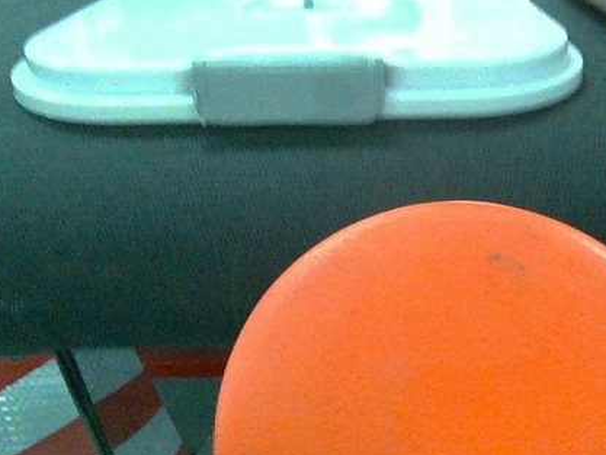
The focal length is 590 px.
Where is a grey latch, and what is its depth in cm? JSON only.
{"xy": [263, 87], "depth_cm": 19.3}
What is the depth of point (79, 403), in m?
0.58
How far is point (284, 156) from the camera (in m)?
0.19
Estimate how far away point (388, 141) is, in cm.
19.6
